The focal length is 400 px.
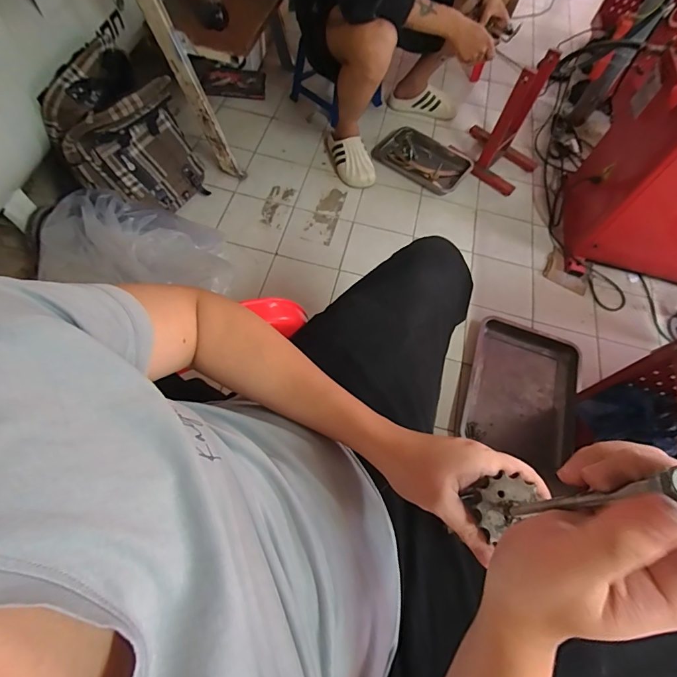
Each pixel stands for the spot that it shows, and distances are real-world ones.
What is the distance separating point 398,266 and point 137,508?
47.8 centimetres

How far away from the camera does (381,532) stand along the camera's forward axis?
1.185 feet

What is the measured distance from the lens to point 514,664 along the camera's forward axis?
0.205 metres

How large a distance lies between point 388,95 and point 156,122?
87.2 centimetres

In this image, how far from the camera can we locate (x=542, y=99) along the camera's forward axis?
5.117ft

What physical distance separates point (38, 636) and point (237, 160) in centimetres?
134.6

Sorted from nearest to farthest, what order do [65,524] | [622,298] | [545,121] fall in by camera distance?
[65,524] → [622,298] → [545,121]

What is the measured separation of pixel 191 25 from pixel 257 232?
1.680 feet

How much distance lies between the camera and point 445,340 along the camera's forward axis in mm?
584

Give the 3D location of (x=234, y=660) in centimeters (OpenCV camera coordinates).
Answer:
(-4.7, 14.6, 19.0)

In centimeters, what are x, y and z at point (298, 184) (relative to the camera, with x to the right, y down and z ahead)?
(-12.9, -49.9, 129.3)

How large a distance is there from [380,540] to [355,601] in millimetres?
57

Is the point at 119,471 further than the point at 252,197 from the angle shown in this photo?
No

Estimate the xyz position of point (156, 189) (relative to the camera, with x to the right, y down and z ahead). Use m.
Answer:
(-0.486, -0.401, 1.084)

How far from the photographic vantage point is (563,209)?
1270 millimetres

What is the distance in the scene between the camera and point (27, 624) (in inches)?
6.33

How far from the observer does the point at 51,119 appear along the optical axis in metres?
0.881

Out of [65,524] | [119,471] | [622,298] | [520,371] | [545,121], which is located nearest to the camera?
[65,524]

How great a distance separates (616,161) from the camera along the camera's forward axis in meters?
1.133

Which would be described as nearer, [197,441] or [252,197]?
[197,441]

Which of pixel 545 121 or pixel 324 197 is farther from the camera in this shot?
pixel 545 121

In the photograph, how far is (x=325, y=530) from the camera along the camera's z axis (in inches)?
12.53

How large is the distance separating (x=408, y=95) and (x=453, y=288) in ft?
3.823
